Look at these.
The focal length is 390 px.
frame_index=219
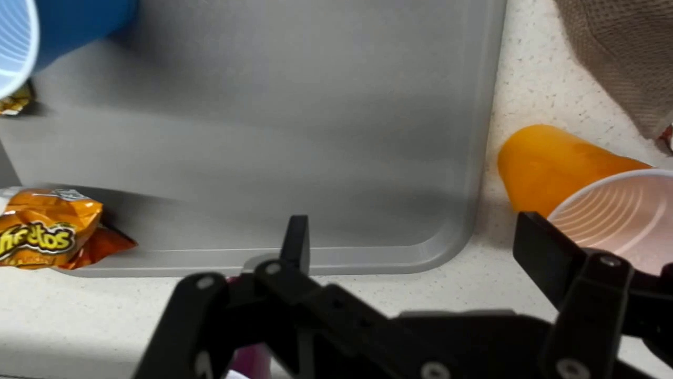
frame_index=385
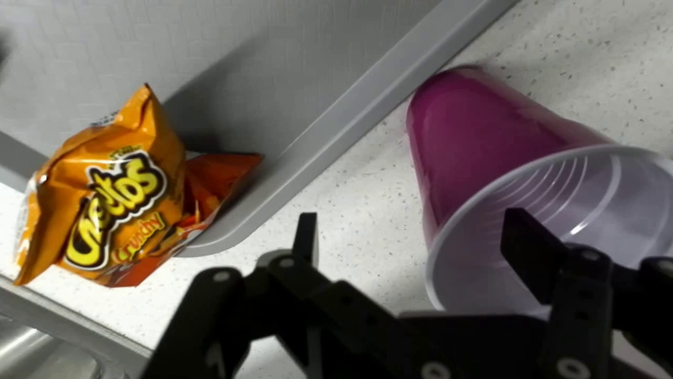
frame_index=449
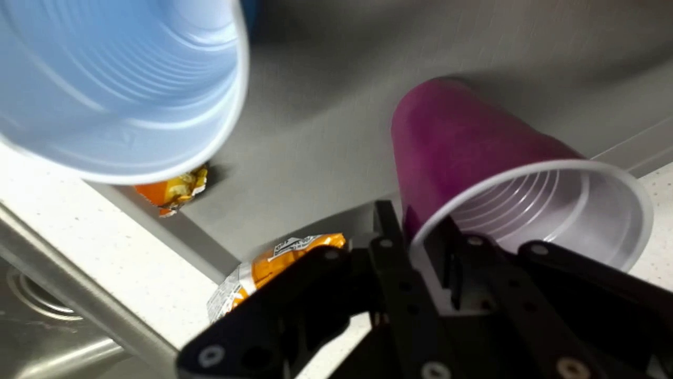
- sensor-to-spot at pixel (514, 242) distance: 17.8 cm
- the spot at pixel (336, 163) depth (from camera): 25.2 cm
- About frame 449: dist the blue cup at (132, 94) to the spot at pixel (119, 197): 14.2 cm
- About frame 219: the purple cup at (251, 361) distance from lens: 30.1 cm
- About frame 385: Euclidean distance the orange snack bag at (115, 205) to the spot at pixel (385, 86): 14.1 cm
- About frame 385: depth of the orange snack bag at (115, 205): 16.5 cm
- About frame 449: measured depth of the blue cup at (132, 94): 15.1 cm
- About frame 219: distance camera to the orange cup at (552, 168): 23.4 cm
